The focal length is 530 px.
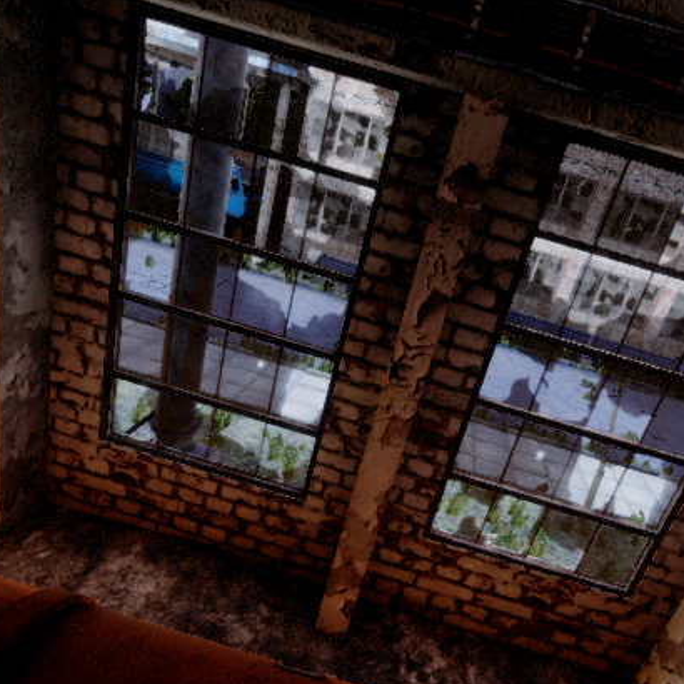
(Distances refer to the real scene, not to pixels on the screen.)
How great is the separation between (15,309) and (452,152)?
512cm

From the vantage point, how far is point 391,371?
5.46 m

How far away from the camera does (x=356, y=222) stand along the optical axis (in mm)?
35659

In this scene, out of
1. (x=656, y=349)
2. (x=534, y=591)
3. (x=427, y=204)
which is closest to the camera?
(x=427, y=204)

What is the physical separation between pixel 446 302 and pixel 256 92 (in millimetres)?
52913

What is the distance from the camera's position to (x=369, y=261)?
6.00 m

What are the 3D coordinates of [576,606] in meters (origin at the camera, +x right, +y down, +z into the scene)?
(3.17, 3.57, 6.70)

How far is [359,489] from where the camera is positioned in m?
5.96

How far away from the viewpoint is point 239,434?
38.4ft

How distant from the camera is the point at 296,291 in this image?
23158mm

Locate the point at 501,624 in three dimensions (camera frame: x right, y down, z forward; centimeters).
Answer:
(224, 395, 704)

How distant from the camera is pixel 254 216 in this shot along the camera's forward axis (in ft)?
96.3

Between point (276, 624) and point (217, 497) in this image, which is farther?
point (217, 497)

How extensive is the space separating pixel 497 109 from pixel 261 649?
631 cm

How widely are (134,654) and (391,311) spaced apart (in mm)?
3971

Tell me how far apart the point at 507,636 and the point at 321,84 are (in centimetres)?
2301

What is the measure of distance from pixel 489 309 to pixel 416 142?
1919 millimetres

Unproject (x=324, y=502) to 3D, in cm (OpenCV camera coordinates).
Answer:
(-20, 215, 706)

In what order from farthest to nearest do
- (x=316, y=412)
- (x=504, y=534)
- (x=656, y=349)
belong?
1. (x=656, y=349)
2. (x=316, y=412)
3. (x=504, y=534)

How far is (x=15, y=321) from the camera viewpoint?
6.54 m

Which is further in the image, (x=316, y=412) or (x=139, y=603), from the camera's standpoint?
(x=316, y=412)

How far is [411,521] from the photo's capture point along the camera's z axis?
686cm

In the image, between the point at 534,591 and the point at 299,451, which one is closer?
the point at 534,591
